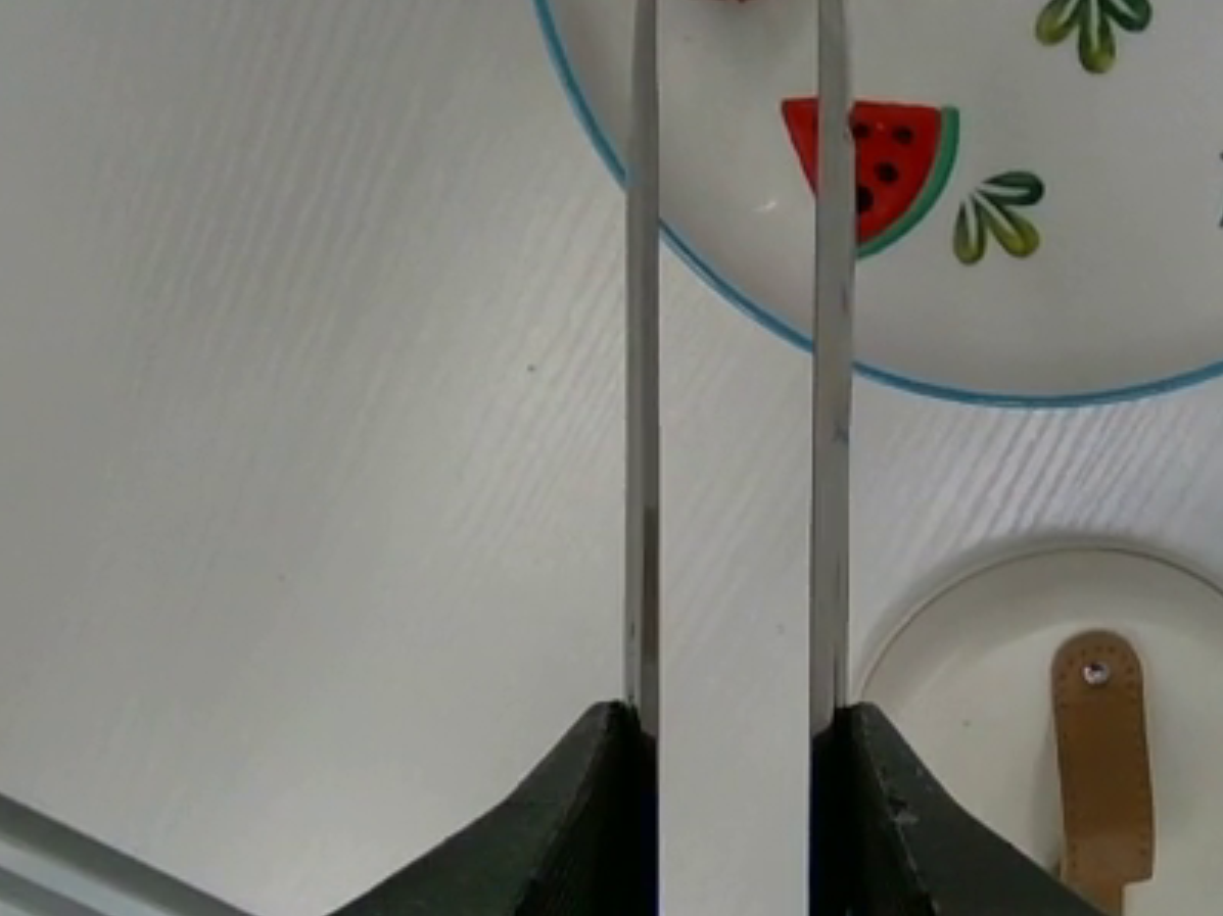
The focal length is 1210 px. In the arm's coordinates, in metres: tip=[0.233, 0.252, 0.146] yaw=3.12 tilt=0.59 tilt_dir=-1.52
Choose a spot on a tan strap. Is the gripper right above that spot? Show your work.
Tan strap: at (1092, 672)
Where the gripper would land: (768, 483)
Offset right in the picture ≈ 0.073 m
Offset up in the picture ≈ -0.035 m
Picture right, in the arm's axes = (cos(yaw), sin(yaw)) = (cos(3.12), sin(3.12)) = (-1.000, 0.022)
Picture up, in the arm's axes = (-sin(yaw), cos(yaw)) = (-0.022, -1.000)
Move = offset right * picture right + offset up * picture up = 0.073 * (-1.000, 0.022) + (-0.035) * (-0.022, -1.000) = (-0.072, 0.037) m
New position = tip + move = (0.233, 0.252) + (-0.072, 0.037) = (0.161, 0.289) m
Distance to move = sqrt((-0.072)^2 + 0.037^2) = 0.081 m
Lined up (within 0.02 m)? 0.081 >= 0.02, so no
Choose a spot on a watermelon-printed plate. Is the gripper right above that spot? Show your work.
Watermelon-printed plate: at (1187, 71)
Where the gripper would land: (768, 483)
Offset right in the picture ≈ 0.083 m
Offset up in the picture ≈ 0.089 m
Picture right, in the arm's axes = (cos(yaw), sin(yaw)) = (cos(3.12), sin(3.12)) = (-1.000, 0.022)
Picture up, in the arm's axes = (-sin(yaw), cos(yaw)) = (-0.022, -1.000)
Move = offset right * picture right + offset up * picture up = 0.083 * (-1.000, 0.022) + 0.089 * (-0.022, -1.000) = (-0.085, -0.087) m
New position = tip + move = (0.233, 0.252) + (-0.085, -0.087) = (0.148, 0.165) m
Distance to move = sqrt((-0.085)^2 + (-0.087)^2) = 0.122 m
Lined up (within 0.02 m)? 0.122 >= 0.02, so no
